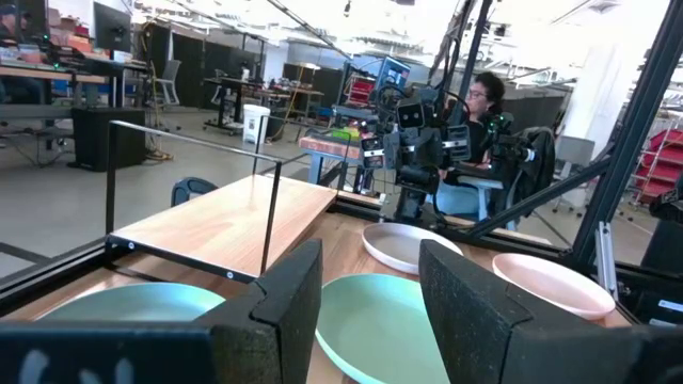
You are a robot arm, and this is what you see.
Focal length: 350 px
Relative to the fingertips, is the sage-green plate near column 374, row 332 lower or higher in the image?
lower
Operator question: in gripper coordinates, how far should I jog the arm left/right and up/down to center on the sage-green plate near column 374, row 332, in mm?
right: 24 mm and down: 230 mm
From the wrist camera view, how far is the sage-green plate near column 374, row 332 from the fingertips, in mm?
~322 mm
